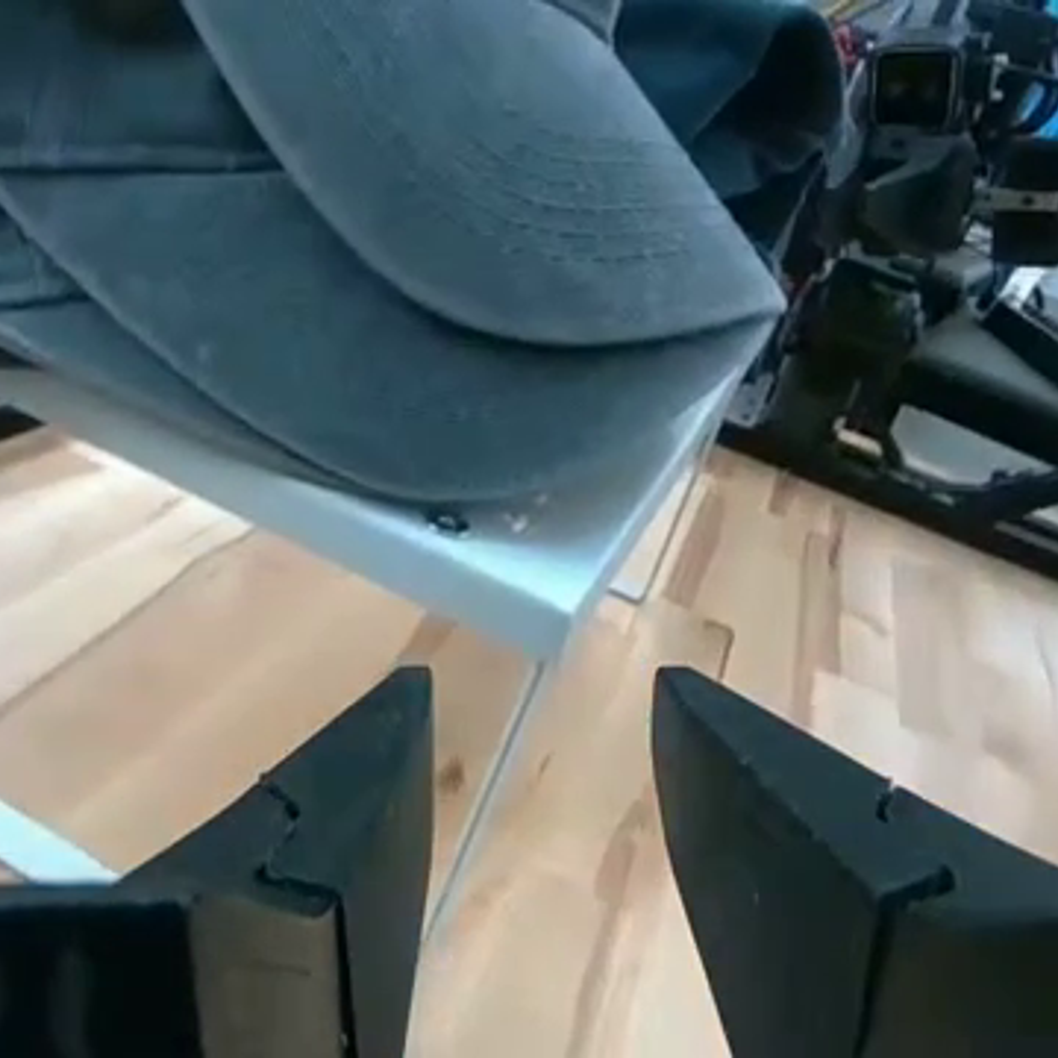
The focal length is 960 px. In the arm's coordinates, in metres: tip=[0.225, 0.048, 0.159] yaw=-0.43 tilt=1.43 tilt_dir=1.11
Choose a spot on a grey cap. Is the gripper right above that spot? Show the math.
Grey cap: at (307, 236)
Spot straight below the gripper: below the picture
Offset right in the picture ≈ -0.047 m
Offset up in the picture ≈ 0.095 m
Picture right, in the arm's axes = (cos(yaw), sin(yaw)) = (cos(-0.43), sin(-0.43)) = (0.909, -0.417)
Picture up, in the arm's axes = (-sin(yaw), cos(yaw)) = (0.417, 0.909)
Move = offset right * picture right + offset up * picture up = -0.047 * (0.909, -0.417) + 0.095 * (0.417, 0.909) = (-0.003, 0.106) m
New position = tip + move = (0.225, 0.048) + (-0.003, 0.106) = (0.222, 0.154) m
Distance to move = sqrt((-0.003)^2 + 0.106^2) = 0.106 m
Lined up (within 0.02 m)? 0.106 >= 0.02, so no
